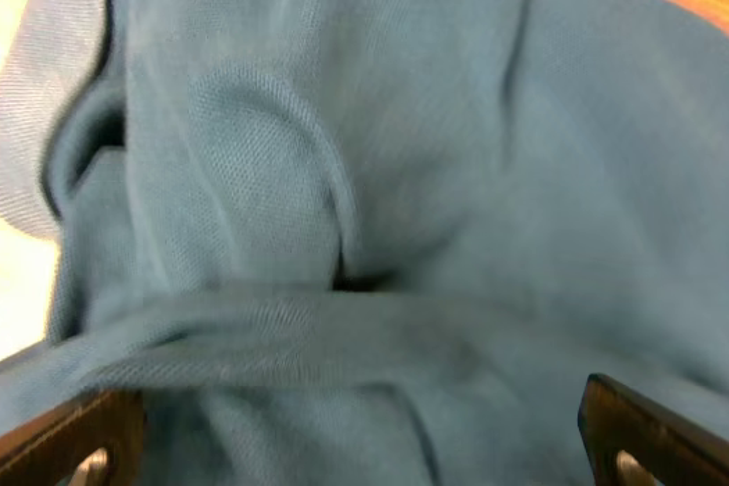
<question>How much further along its pointing direction must the tool tip go to reach the level of the fabric @ <428, 199>?</question>
<answer>84 mm</answer>
<question>What's the sideways correction so the jaws line up with the fabric @ <428, 199>?</question>
<answer>Right by 24 mm</answer>
